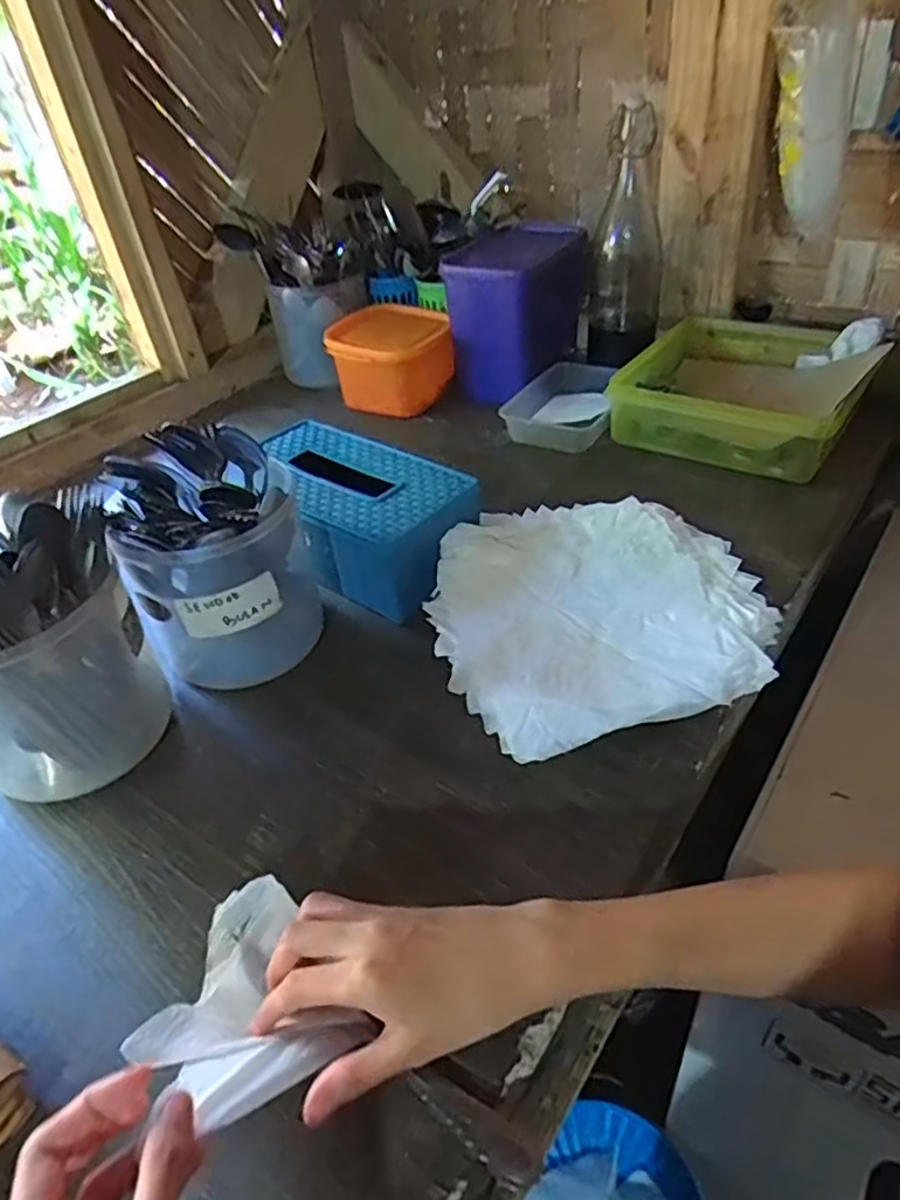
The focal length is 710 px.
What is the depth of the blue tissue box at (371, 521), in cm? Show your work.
Edges: (264, 442), (448, 531)
Physical size ≈ 19.0 cm
Apparent size = sqrt((448 - 264)^2 + (531 - 442)^2) = 204 px
Distance from the camera = focal length * physical size / apparent size = 710 * 19.0 / 204 = 66.1 cm
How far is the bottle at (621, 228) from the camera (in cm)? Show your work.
Edges: (634, 97), (624, 333)
Physical size ≈ 28.6 cm
Apparent size = sqrt((634 - 624)^2 + (333 - 97)^2) = 236 px
Distance from the camera = focal length * physical size / apparent size = 710 * 28.6 / 236 = 86.0 cm
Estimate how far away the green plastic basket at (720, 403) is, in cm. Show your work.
Edges: (617, 370), (851, 417)
Physical size ≈ 26.9 cm
Apparent size = sqrt((851 - 617)^2 + (417 - 370)^2) = 239 px
Distance from the camera = focal length * physical size / apparent size = 710 * 26.9 / 239 = 79.9 cm
